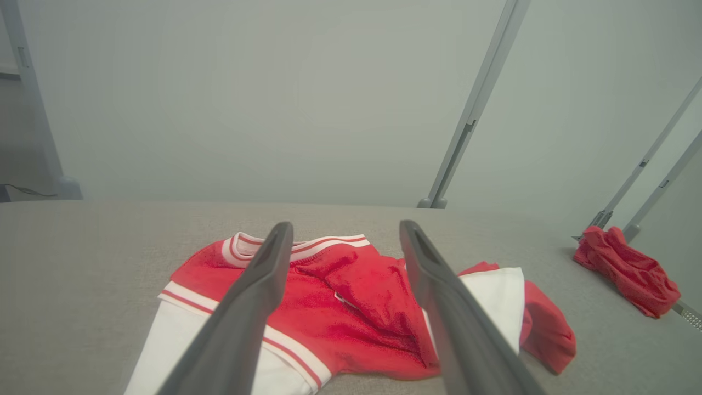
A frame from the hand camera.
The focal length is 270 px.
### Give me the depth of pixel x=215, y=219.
Its depth is about 14.2 inches.

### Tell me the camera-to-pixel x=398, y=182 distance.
The camera is 32.1 inches from pixel x=398, y=182.

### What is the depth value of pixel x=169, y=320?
That's 8.3 inches.

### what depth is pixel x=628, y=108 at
Looks like 35.1 inches.

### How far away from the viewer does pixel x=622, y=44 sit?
It's about 29.2 inches away.

